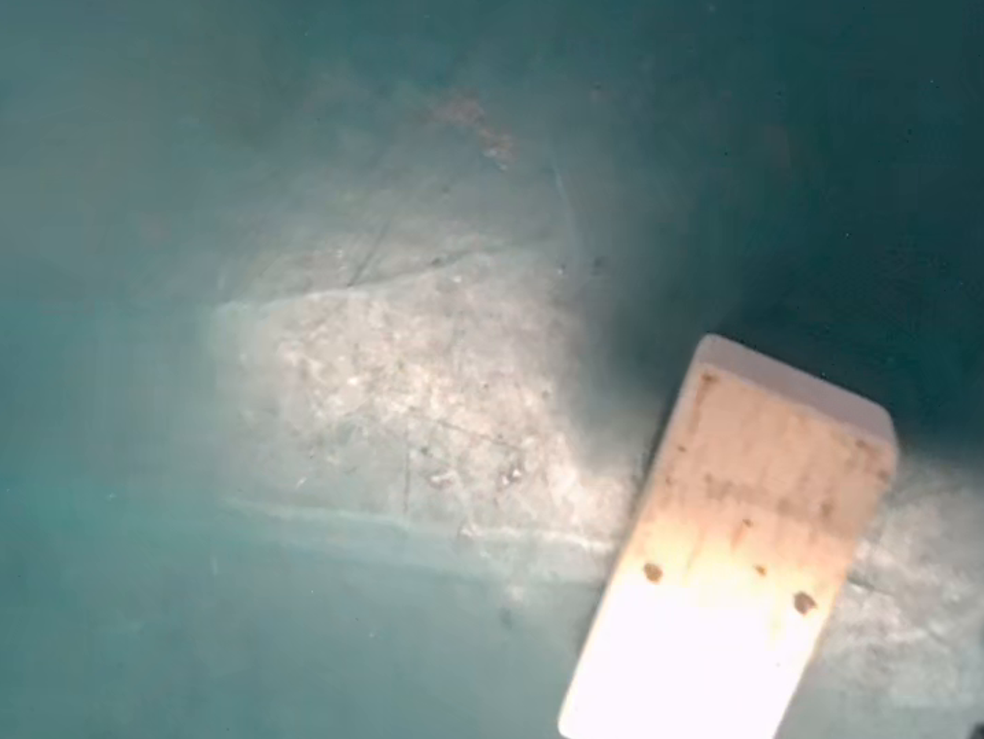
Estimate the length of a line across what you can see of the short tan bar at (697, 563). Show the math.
Physical size ~ 3.0 cm
Opposite edges: (626, 533), (829, 619)
Apparent size = sqrt((829 - 626)**2 + (619 - 533)**2) = 220 px
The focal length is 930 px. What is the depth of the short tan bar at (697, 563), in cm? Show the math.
Depth = focal length * physical size / apparent size = 930 * 3.0 / 220 = 12.7 cm
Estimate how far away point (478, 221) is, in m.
0.139
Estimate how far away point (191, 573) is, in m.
0.160
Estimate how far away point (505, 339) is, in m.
0.142
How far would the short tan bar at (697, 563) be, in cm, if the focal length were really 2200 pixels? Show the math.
Depth = focal length * physical size / apparent size = 2200 * 3.0 / 220 = 30.0 cm
